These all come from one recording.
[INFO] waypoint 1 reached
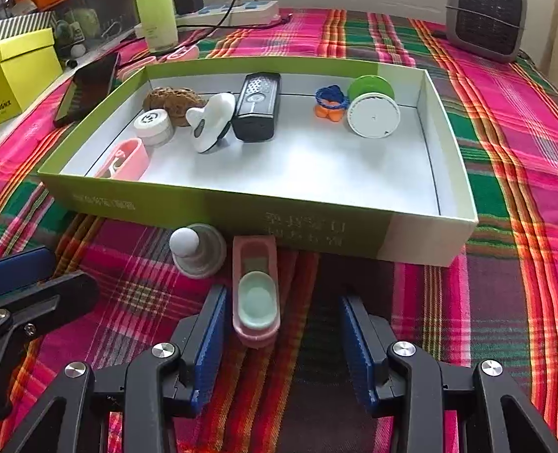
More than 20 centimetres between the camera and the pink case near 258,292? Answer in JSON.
{"estimate": false}
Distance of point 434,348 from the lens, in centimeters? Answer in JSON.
{"estimate_cm": 10.9}
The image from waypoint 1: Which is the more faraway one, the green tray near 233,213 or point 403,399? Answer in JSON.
{"estimate": "green tray near 233,213"}
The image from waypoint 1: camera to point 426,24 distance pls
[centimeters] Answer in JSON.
{"estimate_cm": 38.9}
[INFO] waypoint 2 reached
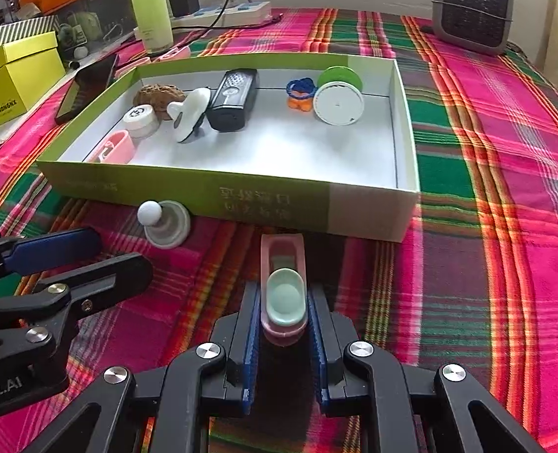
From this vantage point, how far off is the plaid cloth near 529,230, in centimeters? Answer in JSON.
{"estimate_cm": 13.4}
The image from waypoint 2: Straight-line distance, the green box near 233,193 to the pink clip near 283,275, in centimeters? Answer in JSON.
{"estimate_cm": 4.8}
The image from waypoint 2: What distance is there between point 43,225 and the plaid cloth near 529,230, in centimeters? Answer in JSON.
{"estimate_cm": 32.4}
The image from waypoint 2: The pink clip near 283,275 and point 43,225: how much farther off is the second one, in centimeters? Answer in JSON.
{"estimate_cm": 6.3}
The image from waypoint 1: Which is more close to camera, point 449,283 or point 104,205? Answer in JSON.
{"estimate": "point 449,283"}
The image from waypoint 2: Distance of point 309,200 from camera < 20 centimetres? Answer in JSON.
{"estimate": true}
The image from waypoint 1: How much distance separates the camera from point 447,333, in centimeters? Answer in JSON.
{"estimate_cm": 11.2}
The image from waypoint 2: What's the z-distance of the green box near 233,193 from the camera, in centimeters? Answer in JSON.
{"estimate_cm": 13.8}
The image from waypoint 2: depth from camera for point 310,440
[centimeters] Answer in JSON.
{"estimate_cm": 9.3}
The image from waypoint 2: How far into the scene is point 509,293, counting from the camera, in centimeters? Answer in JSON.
{"estimate_cm": 11.5}
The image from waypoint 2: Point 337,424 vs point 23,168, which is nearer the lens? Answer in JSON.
{"estimate": "point 337,424"}
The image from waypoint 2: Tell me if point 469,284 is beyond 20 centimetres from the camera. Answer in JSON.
{"estimate": false}
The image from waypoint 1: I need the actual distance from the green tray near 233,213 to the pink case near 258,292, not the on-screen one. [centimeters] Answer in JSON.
{"estimate_cm": 3.6}
